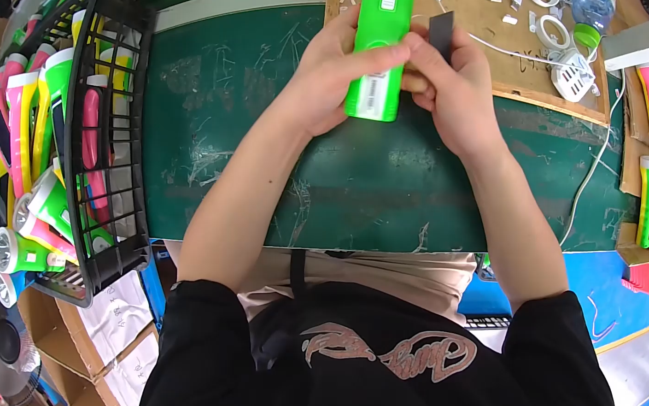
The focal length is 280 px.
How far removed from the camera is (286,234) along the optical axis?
330 mm

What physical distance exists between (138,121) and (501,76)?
46.5 cm

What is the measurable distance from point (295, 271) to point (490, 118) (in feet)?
1.169

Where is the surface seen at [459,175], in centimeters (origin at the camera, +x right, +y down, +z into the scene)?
(15.6, -3.5, 30.2)

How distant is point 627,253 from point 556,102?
1.054 feet

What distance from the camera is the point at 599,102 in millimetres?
243

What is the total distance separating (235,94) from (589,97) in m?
0.485

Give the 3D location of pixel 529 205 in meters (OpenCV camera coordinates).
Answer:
(0.201, -0.001, 0.227)

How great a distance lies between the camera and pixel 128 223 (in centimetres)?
31.7

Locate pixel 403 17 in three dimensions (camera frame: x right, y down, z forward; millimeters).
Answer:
(57, -151, 186)

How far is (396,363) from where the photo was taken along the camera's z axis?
0.807ft

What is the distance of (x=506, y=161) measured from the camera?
8.50 inches

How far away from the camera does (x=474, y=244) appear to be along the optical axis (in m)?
0.312

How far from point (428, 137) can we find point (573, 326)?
0.273m

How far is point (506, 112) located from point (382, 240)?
0.223 m

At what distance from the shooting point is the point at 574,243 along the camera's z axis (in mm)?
294

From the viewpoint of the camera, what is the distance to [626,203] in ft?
0.896

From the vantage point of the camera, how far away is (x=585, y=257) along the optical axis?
3.048ft
